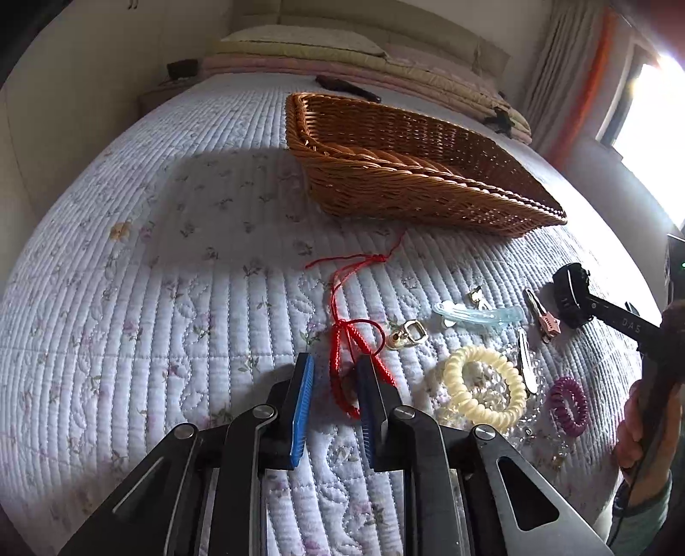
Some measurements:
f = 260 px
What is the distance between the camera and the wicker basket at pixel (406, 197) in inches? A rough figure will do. about 7 inches
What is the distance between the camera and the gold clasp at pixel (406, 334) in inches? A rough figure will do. about 6 inches
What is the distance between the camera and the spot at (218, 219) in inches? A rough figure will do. about 7 inches
